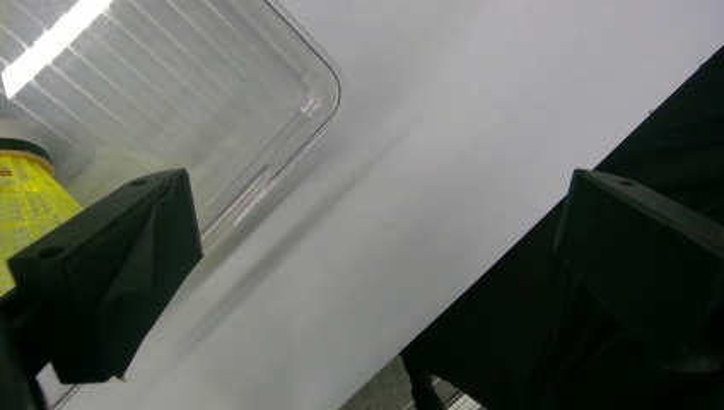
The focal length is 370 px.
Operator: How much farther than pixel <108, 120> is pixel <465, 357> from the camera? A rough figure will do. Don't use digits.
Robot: seventeen centimetres
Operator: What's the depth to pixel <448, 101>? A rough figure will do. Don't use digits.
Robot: nineteen centimetres
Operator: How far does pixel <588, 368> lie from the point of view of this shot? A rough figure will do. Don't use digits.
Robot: thirty-one centimetres
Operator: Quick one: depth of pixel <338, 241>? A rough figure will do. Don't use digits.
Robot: twenty centimetres
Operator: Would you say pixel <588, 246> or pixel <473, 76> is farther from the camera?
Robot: pixel <473, 76>
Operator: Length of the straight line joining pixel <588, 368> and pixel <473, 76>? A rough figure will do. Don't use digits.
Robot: twenty-eight centimetres
